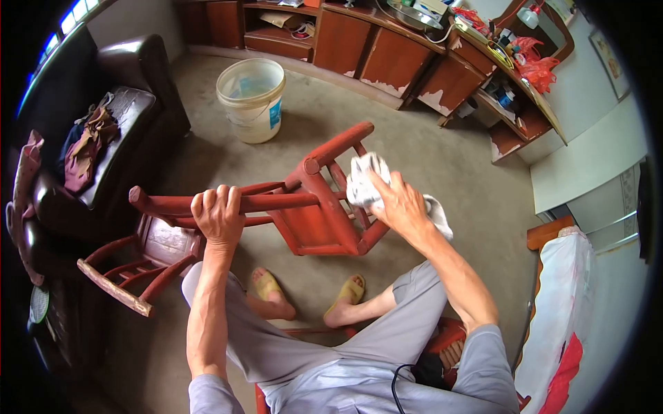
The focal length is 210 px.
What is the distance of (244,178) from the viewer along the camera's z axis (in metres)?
0.93

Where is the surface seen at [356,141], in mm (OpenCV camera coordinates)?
(73, -187, 564)

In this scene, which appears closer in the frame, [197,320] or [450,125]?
[197,320]

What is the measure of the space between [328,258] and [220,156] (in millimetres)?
706

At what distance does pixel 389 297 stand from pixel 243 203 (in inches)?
20.24

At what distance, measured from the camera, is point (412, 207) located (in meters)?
0.38

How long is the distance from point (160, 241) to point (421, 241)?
81.4cm

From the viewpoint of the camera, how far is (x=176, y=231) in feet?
2.03

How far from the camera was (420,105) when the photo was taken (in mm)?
1195

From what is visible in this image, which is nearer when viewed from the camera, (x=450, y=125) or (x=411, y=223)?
(x=411, y=223)

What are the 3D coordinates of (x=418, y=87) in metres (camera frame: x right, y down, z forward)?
(0.525, -0.716, 1.025)

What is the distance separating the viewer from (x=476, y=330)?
0.871 ft

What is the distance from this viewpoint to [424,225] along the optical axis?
372 mm

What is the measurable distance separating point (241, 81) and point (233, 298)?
0.95 metres

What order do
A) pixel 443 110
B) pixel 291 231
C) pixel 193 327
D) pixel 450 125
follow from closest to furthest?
pixel 193 327, pixel 291 231, pixel 443 110, pixel 450 125

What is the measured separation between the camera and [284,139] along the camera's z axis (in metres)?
1.02

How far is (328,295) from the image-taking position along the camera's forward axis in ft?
2.68

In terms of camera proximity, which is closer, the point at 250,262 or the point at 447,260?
the point at 447,260

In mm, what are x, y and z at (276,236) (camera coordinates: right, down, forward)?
(-225, 115, 874)

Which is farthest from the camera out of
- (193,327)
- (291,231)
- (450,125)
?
(450,125)

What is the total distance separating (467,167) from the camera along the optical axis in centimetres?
122.4

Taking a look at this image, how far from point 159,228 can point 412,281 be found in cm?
88.5

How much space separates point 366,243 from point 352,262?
403 mm
